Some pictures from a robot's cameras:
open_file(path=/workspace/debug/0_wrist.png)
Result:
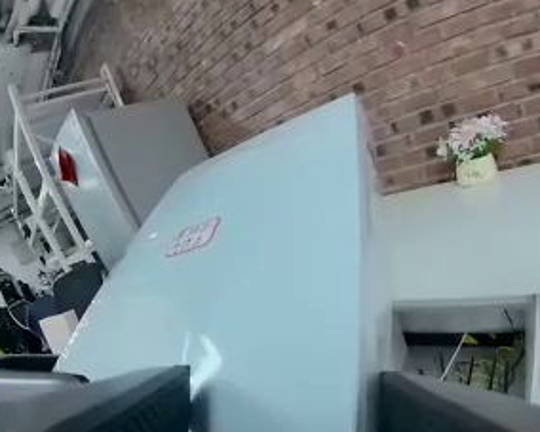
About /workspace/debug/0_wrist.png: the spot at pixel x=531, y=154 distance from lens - 27 inches.
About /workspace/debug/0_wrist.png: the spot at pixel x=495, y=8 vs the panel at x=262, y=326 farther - The spot at pixel x=495, y=8.
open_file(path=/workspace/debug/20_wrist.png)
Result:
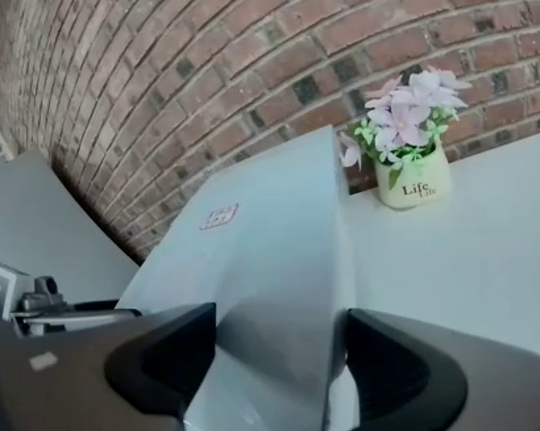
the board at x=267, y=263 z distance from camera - 4 inches.
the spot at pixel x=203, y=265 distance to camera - 5 inches.
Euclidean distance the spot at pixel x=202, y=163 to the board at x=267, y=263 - 17 inches.
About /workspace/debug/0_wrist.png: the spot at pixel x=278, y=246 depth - 5 inches.
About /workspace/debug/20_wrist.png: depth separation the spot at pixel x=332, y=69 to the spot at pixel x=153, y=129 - 6 inches.
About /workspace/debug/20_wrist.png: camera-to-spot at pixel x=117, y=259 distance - 30 inches.
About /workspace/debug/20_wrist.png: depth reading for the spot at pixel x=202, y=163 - 19 inches.
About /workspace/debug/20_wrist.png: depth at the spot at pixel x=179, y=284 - 5 inches.
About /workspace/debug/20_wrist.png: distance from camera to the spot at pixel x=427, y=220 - 10 inches.
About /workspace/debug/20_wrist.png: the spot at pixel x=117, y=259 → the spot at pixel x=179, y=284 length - 36 inches.
